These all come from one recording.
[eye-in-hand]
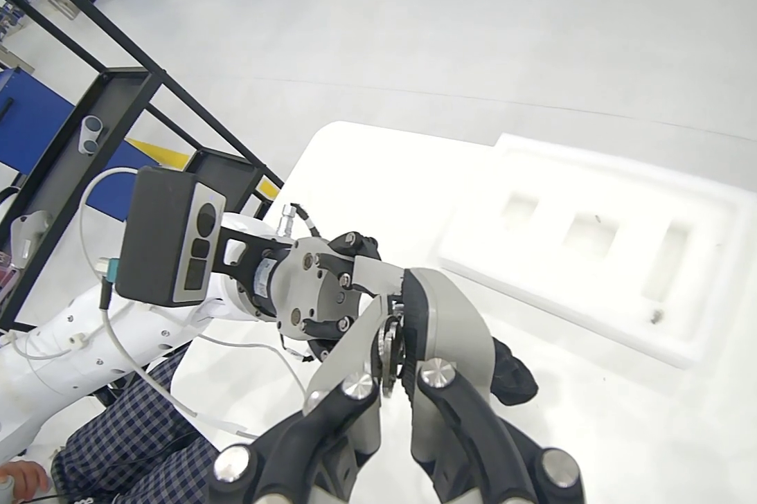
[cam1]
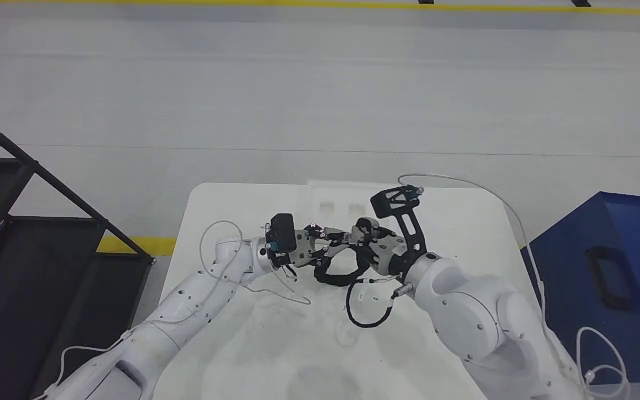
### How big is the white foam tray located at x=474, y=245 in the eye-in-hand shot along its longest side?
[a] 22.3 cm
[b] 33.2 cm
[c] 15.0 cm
b

